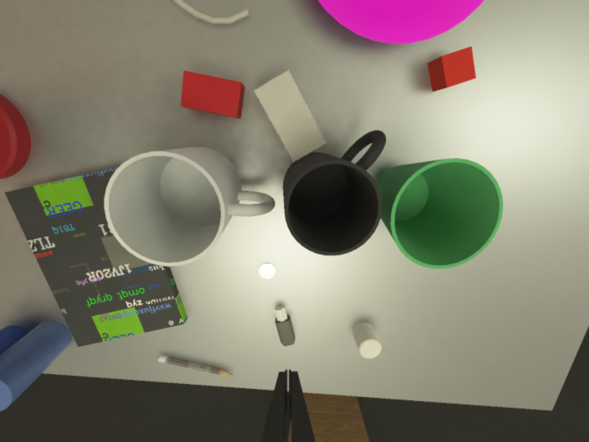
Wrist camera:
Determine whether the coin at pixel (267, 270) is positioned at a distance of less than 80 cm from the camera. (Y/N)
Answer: Y.
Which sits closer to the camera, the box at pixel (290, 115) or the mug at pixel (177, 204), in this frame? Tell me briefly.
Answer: The box is closest.
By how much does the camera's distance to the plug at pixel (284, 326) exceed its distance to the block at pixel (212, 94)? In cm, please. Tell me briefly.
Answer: It's 8 cm farther away.
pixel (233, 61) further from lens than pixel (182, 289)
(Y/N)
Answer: N.
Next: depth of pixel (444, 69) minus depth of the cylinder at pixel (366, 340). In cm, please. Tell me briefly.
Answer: Close to -7 cm.
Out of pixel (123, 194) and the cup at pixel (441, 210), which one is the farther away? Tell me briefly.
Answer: The cup at pixel (441, 210), it's more distant.
